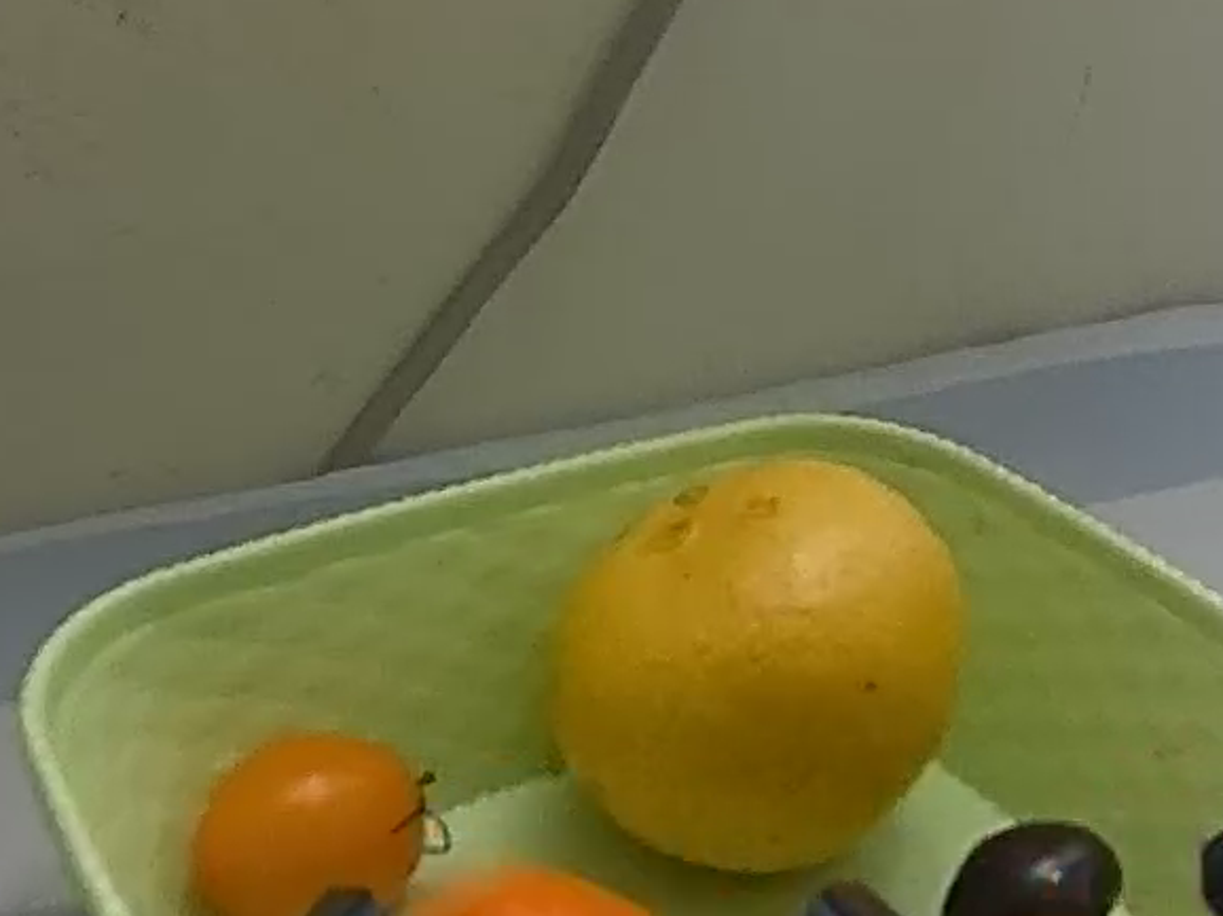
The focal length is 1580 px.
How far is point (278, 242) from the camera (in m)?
0.343
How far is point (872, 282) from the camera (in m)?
0.433
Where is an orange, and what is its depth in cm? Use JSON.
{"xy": [318, 809], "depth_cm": 21.9}
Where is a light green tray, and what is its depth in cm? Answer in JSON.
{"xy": [1116, 694], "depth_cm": 25.5}
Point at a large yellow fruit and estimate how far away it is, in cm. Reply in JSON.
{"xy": [764, 646], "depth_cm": 22.0}
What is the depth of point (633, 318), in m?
0.401
